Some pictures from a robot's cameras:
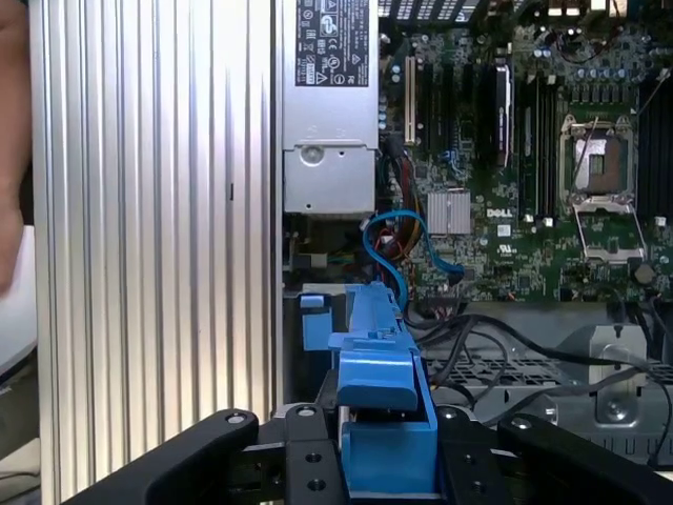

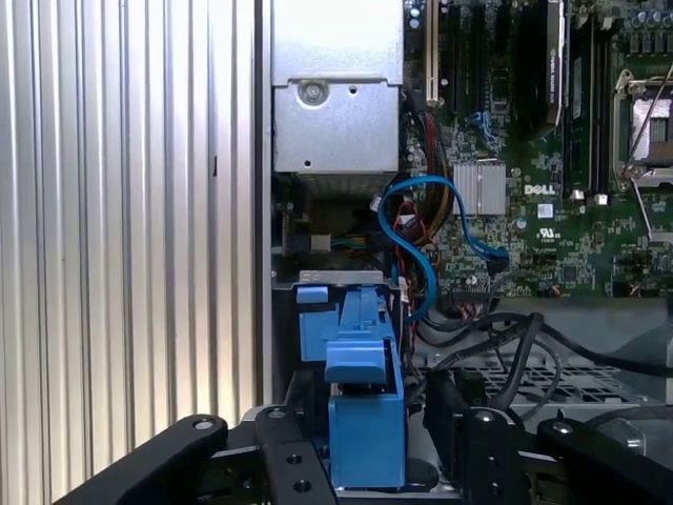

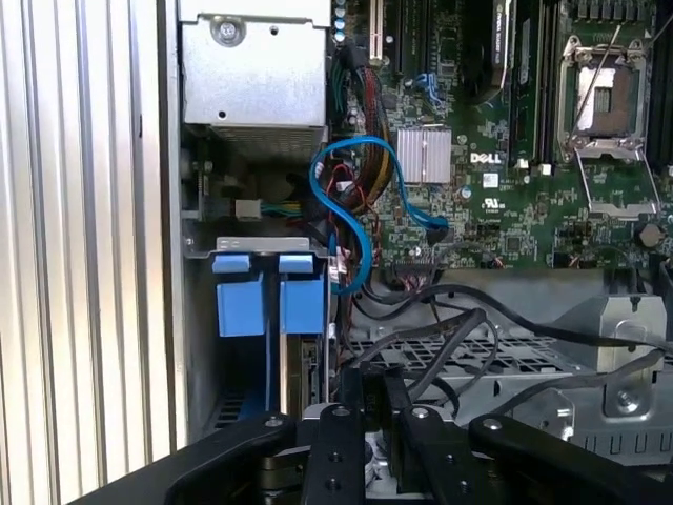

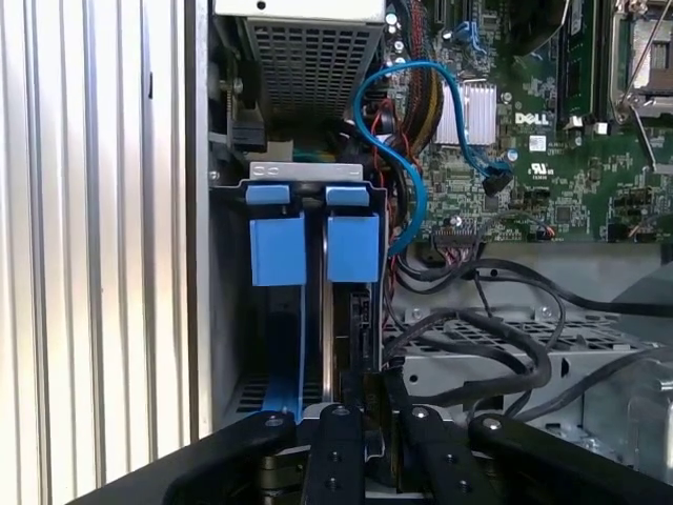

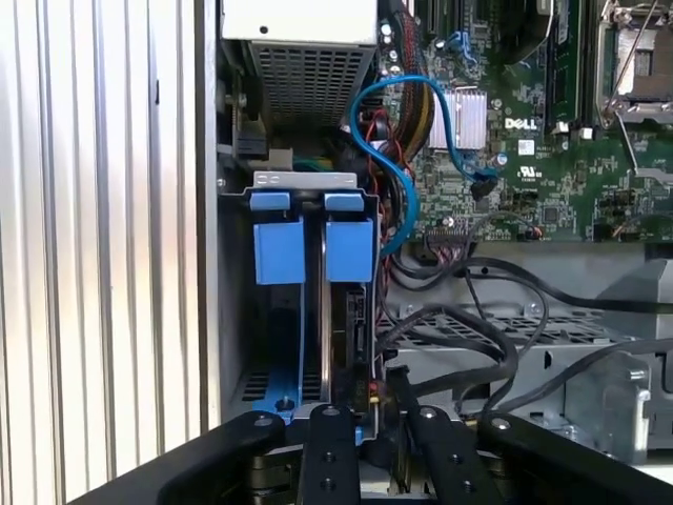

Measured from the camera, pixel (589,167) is 0.335 m away.
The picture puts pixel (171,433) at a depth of 0.325 m.
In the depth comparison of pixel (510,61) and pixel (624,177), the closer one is pixel (510,61).
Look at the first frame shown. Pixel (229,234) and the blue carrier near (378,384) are 0.364 m apart.
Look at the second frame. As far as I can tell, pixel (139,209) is 0.365 m from the camera.
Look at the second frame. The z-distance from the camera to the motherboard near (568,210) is 0.355 m.
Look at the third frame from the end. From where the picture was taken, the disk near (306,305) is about 0.203 m away.
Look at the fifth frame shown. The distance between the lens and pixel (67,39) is 0.302 m.
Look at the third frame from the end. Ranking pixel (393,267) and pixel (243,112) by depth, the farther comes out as pixel (393,267).
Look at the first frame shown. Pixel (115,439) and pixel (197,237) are 0.236 m apart.
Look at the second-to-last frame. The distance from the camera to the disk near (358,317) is 0.172 m.
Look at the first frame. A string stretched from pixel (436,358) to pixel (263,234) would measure 0.226 m.
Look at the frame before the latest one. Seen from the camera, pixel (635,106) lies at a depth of 0.312 m.
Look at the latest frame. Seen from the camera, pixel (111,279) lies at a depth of 0.315 m.
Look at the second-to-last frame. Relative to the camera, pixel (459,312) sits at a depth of 0.322 m.
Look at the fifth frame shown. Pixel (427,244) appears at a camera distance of 0.322 m.
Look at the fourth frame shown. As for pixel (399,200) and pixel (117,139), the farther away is pixel (117,139).
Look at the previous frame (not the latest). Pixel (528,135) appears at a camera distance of 0.311 m.
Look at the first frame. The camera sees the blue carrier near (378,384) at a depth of 0.110 m.
